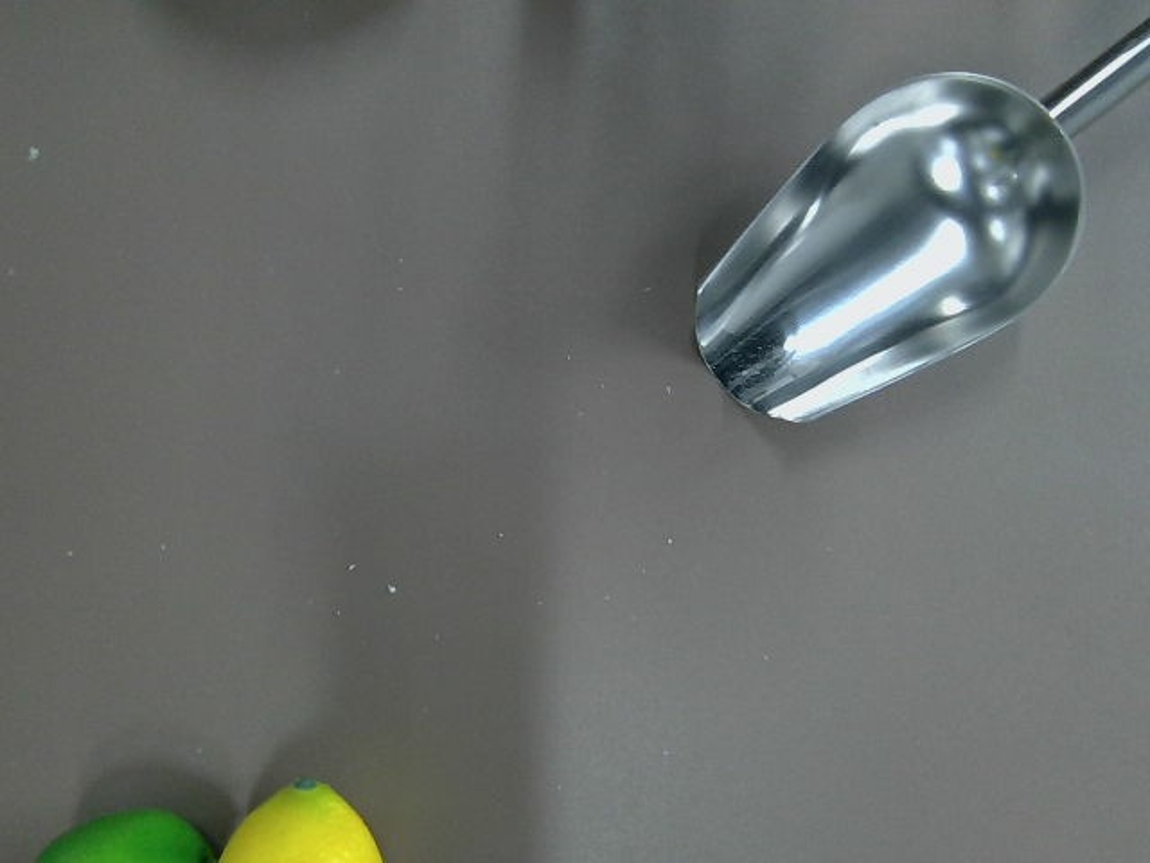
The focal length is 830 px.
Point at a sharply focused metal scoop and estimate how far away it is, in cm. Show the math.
Pixel: (924, 225)
Edges: (880, 97), (997, 330)
Size in the image = √((997 - 880)² + (330 - 97)²) = 261 px
Actual size ≈ 9.8 cm
Distance = focal length · actual size / size in the image = 830 · 9.8 / 261 = 31.2 cm
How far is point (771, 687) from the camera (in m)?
0.343
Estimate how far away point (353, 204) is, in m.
0.357
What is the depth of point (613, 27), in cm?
35.2
